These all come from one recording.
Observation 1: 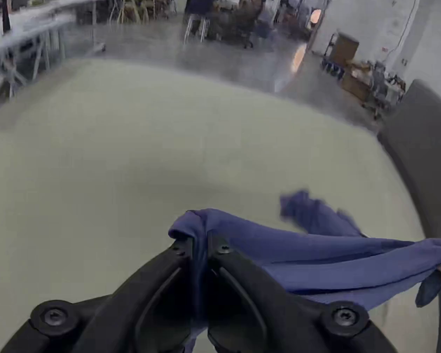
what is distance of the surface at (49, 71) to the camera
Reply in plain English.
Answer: Looks like 622 millimetres.
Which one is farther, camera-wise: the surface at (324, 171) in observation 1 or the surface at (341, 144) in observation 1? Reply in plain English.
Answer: It's the surface at (341, 144) in observation 1.
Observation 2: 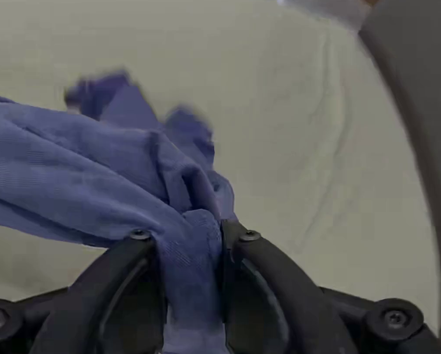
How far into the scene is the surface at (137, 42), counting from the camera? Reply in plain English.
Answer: Looks like 481 millimetres.
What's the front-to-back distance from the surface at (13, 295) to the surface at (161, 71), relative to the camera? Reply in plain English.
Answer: The gap is 221 millimetres.
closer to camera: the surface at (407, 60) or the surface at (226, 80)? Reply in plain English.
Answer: Looks like the surface at (226, 80).
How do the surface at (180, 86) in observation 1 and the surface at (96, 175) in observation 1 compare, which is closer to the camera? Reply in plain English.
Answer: I'd say the surface at (96, 175) in observation 1.
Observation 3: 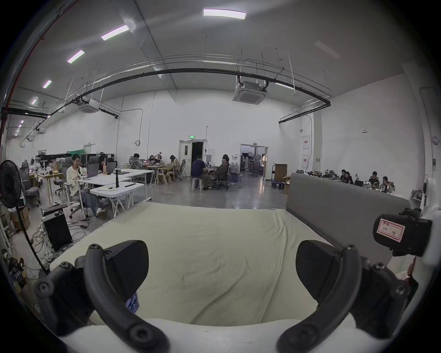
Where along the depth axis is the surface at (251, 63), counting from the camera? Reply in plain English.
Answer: The depth is 3748 millimetres.
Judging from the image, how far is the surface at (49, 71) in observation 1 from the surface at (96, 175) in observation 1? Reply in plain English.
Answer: Best guess: 746 millimetres.
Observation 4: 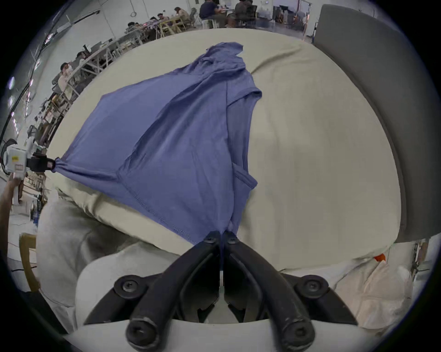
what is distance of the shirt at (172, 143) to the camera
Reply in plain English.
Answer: It's roughly 217 millimetres from the lens.
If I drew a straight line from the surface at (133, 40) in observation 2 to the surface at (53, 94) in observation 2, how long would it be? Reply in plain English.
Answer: 229 millimetres or so.
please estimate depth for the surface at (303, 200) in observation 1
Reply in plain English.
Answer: Depth: 541 millimetres.
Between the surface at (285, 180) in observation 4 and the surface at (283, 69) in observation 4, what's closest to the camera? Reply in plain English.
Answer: The surface at (285, 180) in observation 4.
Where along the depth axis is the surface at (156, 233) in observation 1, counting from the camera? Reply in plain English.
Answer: It's 383 millimetres away.
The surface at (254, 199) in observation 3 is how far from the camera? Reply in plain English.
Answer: 3963 millimetres or so.
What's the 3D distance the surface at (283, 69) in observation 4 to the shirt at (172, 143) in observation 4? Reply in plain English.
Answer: It's about 403 millimetres.
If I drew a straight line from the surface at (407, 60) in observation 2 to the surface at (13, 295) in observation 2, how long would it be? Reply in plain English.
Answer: Just about 1118 millimetres.
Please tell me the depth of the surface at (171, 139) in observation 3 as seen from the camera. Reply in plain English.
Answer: Roughly 6907 millimetres from the viewpoint.
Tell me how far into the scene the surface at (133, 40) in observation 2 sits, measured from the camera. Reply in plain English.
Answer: Roughly 481 millimetres from the viewpoint.
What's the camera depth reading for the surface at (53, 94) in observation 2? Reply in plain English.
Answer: 372 millimetres.
